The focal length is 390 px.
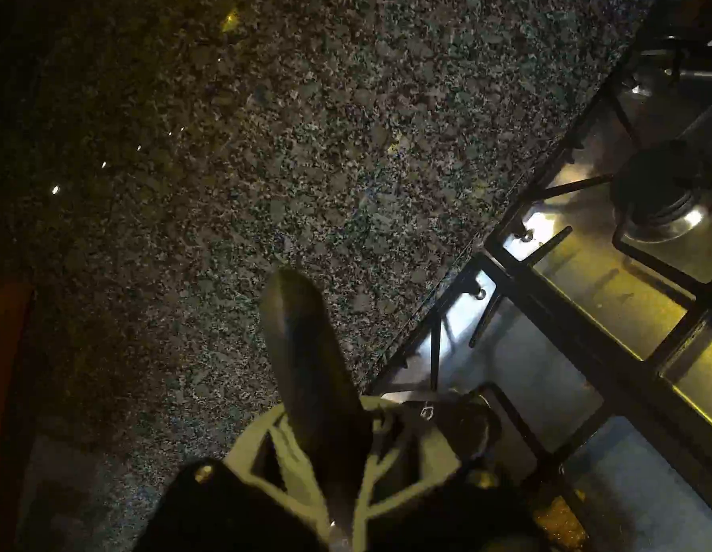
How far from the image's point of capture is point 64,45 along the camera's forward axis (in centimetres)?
33.0

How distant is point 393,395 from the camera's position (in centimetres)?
46.0

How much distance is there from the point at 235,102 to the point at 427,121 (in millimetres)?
212

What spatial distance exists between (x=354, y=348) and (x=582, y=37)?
49.5 cm

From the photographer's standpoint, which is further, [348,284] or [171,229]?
[348,284]

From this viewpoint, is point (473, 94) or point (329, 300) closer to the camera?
point (473, 94)

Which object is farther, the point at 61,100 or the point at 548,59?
the point at 548,59

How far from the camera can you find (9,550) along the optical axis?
0.622m

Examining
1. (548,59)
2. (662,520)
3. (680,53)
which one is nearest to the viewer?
(662,520)

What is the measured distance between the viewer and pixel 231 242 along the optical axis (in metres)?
0.455

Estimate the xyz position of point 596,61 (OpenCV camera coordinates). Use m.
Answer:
(0.298, -0.267, 0.440)

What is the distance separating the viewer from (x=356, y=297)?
0.519 m

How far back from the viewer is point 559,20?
413 mm

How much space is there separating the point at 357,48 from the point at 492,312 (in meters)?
0.306

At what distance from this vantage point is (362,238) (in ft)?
1.590

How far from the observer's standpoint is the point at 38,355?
46.2 centimetres

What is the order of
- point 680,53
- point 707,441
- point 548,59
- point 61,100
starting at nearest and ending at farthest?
point 707,441
point 680,53
point 61,100
point 548,59

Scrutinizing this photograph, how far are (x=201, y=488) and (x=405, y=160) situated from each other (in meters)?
0.431

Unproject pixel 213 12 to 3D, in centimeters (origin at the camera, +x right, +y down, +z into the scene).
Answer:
(-13.7, -26.0, 35.1)

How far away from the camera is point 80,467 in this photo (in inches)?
21.85

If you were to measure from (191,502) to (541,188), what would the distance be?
430 millimetres

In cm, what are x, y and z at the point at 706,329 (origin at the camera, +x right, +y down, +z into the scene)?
(25.7, 3.7, 24.9)

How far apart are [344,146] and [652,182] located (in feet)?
0.990
